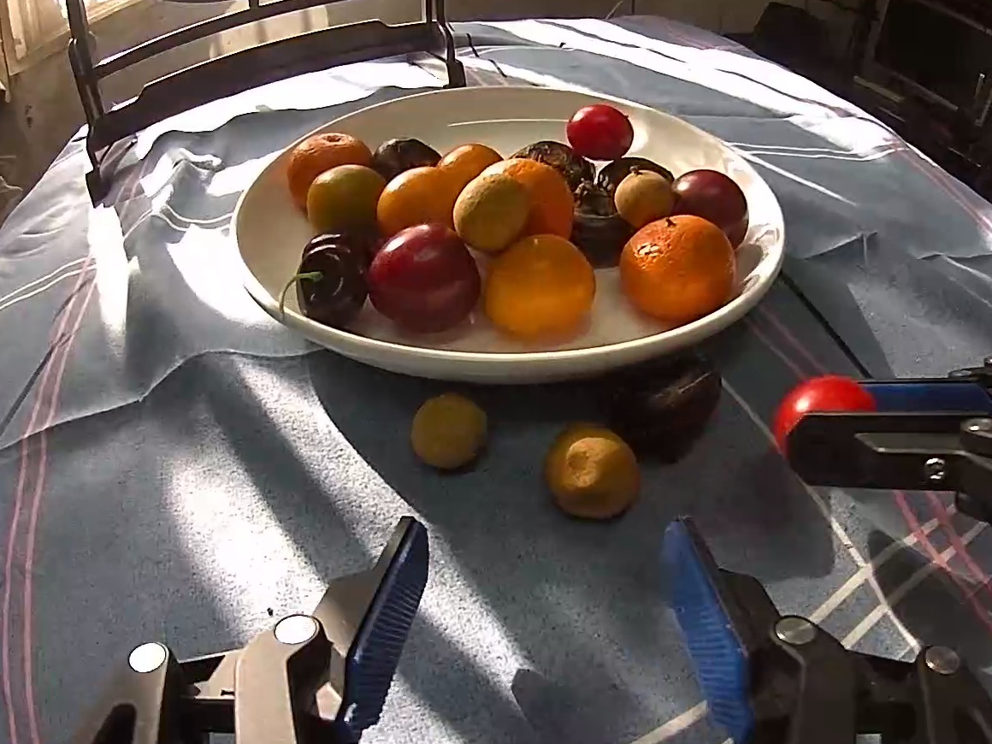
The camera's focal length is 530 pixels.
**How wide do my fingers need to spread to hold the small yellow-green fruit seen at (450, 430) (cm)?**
about 2.3 cm

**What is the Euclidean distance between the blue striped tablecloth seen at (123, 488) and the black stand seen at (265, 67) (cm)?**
about 42.2 cm

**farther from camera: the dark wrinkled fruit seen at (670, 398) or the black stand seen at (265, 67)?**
the black stand

